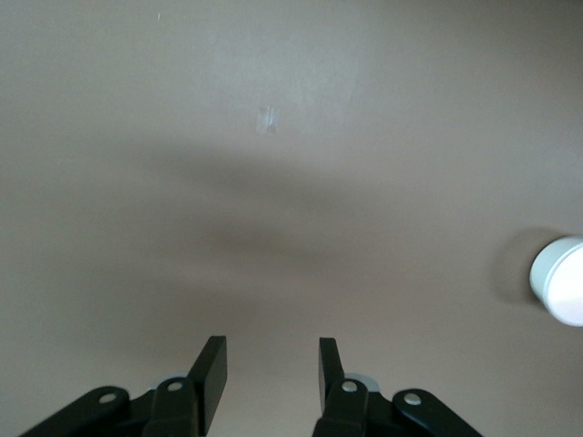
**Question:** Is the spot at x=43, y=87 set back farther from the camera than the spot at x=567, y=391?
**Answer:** no

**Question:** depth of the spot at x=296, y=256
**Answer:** approx. 0.472 meters

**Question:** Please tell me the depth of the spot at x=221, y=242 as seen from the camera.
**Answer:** approx. 0.462 meters

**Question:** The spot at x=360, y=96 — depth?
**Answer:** approx. 0.419 meters

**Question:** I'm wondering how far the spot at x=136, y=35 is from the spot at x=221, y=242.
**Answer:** approx. 0.258 meters

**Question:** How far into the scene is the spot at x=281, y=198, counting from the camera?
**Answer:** approx. 0.449 meters

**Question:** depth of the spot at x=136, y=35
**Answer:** approx. 0.387 meters

